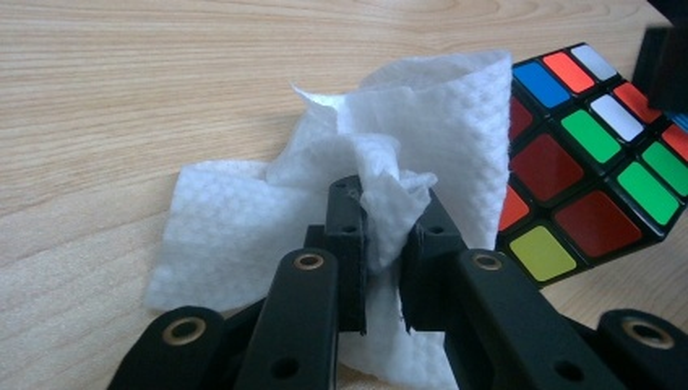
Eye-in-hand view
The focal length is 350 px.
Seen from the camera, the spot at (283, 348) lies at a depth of 4.9 centimetres.
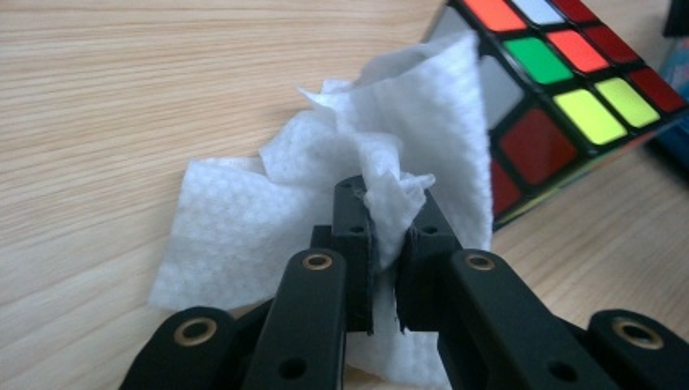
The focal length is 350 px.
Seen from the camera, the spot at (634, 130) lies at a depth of 8.4 centimetres.
